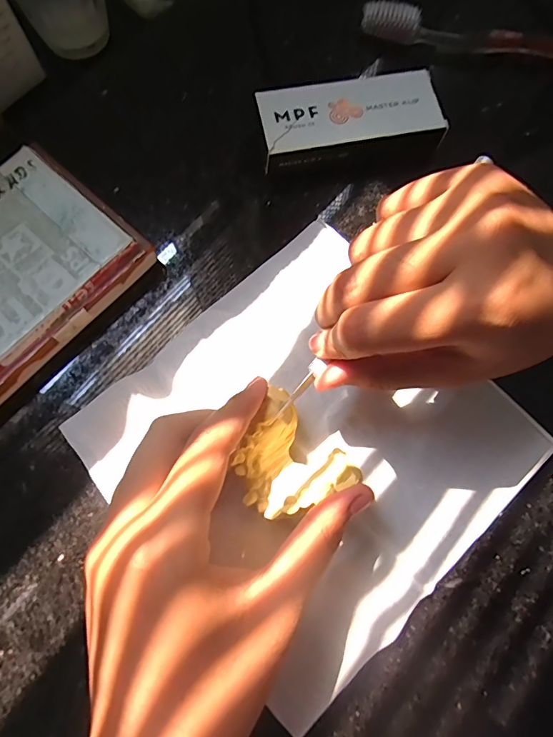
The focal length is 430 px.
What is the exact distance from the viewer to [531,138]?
0.860 ft

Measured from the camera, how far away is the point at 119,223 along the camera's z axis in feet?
0.726

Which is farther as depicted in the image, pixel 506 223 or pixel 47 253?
pixel 47 253

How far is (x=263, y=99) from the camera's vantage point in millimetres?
239

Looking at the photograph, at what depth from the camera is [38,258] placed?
0.211 m

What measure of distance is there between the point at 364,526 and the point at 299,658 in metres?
0.063

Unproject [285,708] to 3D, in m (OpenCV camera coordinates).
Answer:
(0.004, 0.144, 0.180)

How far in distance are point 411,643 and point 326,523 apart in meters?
0.080

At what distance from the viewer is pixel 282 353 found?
0.220m

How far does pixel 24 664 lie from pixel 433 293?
22.4 cm

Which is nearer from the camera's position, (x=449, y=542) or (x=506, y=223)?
(x=506, y=223)

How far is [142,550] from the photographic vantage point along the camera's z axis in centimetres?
13.0

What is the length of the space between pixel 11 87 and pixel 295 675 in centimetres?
36.1

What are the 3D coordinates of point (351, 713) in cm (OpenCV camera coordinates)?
(3.2, 14.6, 18.1)

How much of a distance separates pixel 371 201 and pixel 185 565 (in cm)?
21.3

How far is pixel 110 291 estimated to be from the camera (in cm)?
21.8

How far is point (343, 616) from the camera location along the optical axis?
189mm

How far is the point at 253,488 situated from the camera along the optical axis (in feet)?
0.604

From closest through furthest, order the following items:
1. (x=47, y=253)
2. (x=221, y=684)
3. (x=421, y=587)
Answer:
(x=221, y=684), (x=421, y=587), (x=47, y=253)

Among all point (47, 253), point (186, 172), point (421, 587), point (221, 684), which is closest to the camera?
point (221, 684)

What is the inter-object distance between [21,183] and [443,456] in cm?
25.6

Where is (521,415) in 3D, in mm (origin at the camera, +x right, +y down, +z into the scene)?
(123, 24, 213)

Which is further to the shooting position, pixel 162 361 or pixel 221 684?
pixel 162 361
